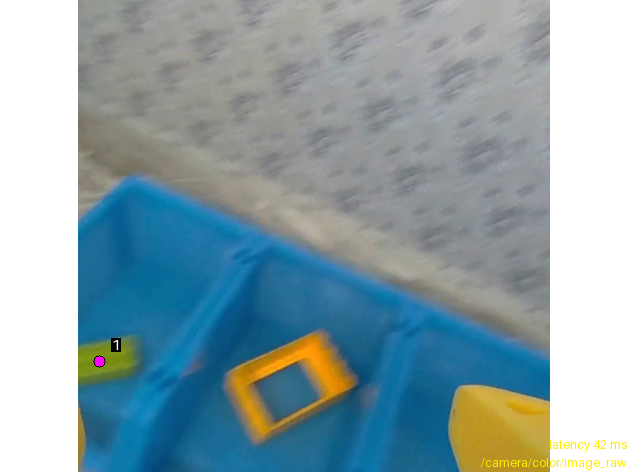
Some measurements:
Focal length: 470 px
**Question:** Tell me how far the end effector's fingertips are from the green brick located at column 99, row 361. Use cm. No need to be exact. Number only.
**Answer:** 38

